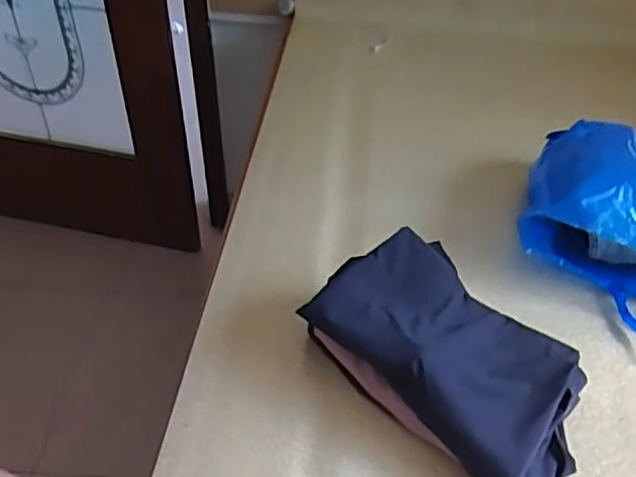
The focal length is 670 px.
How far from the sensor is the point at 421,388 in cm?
73.0

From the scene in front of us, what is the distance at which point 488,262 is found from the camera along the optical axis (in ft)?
3.319

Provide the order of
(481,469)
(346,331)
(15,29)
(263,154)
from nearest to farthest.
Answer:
(481,469) < (346,331) < (263,154) < (15,29)

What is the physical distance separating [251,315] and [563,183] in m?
0.523

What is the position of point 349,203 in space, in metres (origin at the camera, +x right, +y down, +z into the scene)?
(0.052, -0.054, 1.087)

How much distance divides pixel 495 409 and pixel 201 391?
1.105 ft

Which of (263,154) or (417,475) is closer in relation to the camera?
(417,475)

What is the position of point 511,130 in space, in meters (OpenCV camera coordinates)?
(0.404, -0.223, 1.403)

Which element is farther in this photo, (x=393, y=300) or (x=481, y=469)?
(x=393, y=300)

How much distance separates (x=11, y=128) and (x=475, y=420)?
1.717m

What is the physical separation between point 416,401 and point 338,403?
95 mm

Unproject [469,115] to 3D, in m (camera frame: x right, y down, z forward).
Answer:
(0.321, -0.258, 1.428)

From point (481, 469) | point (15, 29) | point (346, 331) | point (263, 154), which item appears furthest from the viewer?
point (15, 29)

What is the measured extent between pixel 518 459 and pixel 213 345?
1.302 ft

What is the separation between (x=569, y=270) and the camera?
985 millimetres

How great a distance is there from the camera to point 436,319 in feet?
2.533

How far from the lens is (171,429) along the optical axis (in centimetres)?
74.4

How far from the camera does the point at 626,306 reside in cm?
92.3

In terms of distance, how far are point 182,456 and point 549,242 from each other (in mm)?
639

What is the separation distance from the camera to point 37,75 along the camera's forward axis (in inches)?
72.67

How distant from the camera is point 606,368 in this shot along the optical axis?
2.768ft

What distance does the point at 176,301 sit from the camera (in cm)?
186.2
